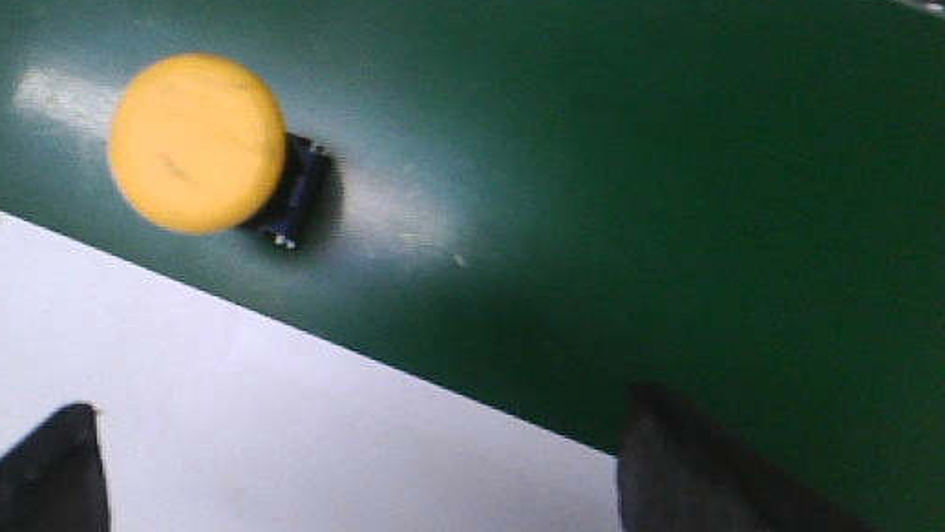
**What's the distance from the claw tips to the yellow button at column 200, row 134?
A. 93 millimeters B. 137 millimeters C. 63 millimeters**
A

